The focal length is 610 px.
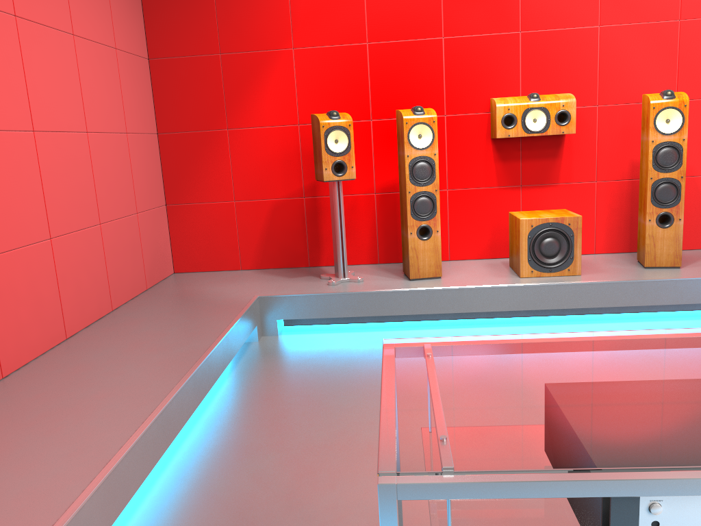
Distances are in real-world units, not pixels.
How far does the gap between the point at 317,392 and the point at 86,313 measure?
4.37 ft

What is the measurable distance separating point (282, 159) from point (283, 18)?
926 mm

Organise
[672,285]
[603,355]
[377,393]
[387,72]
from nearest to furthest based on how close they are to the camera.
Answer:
1. [603,355]
2. [377,393]
3. [672,285]
4. [387,72]

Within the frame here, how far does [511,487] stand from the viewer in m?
0.79

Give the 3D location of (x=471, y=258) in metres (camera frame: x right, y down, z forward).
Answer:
(0.85, -0.03, 4.28)

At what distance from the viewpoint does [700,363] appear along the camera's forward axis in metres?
1.09

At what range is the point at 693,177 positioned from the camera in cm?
406

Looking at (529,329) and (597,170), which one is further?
(597,170)

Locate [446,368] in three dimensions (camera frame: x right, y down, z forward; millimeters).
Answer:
(181, 199, 1142)

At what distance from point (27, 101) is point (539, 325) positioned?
9.53 feet

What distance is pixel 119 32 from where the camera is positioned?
12.2 ft

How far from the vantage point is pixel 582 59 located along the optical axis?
396 centimetres

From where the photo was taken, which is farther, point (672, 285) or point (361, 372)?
point (672, 285)

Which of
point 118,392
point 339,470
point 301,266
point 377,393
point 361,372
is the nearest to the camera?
point 339,470

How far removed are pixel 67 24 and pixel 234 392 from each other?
2062 mm

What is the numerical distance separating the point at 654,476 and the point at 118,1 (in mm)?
3931

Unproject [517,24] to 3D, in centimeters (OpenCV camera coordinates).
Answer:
(108, -155, 395)

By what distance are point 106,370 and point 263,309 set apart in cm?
122

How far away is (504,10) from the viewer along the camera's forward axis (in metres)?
3.94

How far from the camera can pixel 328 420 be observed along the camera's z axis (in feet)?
8.19

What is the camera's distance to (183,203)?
4.33 meters

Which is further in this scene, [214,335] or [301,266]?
[301,266]

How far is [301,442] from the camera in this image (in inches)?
91.6
